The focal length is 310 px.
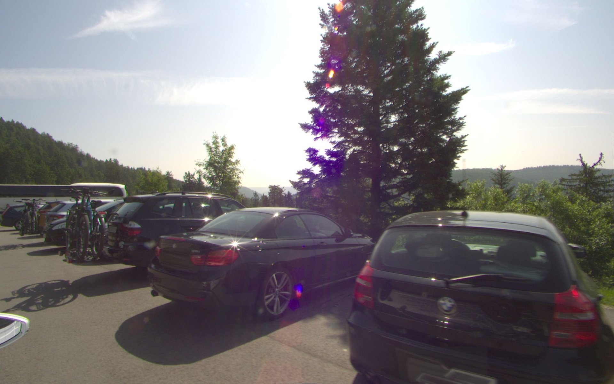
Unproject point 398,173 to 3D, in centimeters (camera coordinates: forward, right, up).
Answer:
(1070, 311, 79)

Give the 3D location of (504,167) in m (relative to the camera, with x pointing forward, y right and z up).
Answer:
(22.78, 14.31, 2.12)

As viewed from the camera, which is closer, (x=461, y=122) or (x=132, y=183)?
(x=461, y=122)

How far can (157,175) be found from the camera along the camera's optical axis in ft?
89.8

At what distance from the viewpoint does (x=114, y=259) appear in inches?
226

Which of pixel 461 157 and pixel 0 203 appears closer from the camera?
pixel 461 157

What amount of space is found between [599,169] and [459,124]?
53954mm

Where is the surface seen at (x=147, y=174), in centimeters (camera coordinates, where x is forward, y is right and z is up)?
(2733, -1390, 194)

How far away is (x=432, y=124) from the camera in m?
12.0

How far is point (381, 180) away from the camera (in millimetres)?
12148

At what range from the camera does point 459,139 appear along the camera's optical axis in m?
10.5

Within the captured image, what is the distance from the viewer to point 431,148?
1006cm

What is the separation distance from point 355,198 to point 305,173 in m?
2.12

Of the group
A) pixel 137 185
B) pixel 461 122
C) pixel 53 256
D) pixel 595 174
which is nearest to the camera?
pixel 53 256

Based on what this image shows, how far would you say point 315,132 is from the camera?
12454 mm

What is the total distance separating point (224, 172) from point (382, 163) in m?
7.21

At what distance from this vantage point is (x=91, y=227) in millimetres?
5538

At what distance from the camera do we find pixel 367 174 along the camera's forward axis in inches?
408

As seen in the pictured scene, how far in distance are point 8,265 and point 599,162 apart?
64.5 metres

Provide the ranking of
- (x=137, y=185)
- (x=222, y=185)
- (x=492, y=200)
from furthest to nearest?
(x=137, y=185), (x=492, y=200), (x=222, y=185)

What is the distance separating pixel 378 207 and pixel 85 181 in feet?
111

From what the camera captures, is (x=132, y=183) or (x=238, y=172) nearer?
(x=238, y=172)

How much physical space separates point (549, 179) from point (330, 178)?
12.5 m
